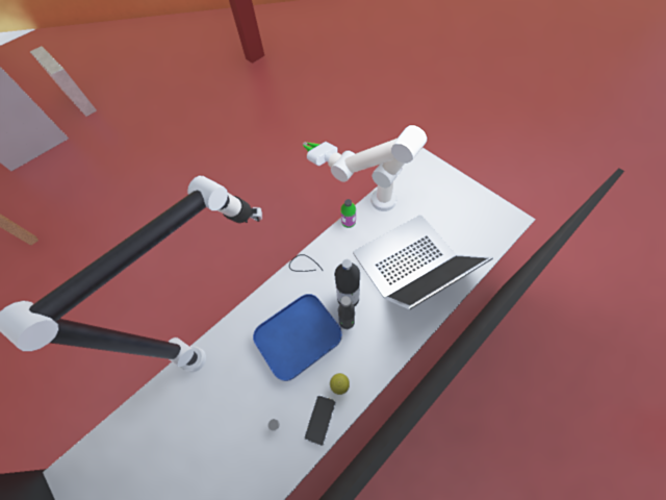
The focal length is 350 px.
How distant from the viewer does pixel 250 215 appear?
1079 millimetres

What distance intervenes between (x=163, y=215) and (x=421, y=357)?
1.503m

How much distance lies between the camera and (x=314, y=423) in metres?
1.148

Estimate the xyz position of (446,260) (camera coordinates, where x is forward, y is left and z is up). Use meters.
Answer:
(1.387, -0.457, -0.044)

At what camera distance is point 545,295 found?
197.5cm

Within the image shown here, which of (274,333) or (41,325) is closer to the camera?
(41,325)

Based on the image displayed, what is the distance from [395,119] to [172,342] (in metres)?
2.293

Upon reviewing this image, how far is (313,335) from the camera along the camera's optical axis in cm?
129.2

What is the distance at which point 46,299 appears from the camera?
67.2cm

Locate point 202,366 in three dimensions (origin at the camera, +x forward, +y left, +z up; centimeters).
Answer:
(125.6, 47.4, -42.1)

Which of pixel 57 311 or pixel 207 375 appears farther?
pixel 207 375

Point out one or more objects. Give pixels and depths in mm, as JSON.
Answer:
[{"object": "bottle", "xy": [347, 314], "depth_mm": 1162}, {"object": "tray", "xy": [297, 336], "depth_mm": 1294}, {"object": "laptop", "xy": [413, 263], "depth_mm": 1401}, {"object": "phone", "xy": [319, 420], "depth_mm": 1152}]

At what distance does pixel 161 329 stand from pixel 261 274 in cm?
64.6

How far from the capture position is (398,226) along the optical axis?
1.489m

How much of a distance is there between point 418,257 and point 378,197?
0.319m

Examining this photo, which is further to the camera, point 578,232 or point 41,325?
point 578,232

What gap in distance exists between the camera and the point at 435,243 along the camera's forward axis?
143.9cm

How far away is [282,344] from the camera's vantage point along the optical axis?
128.4cm
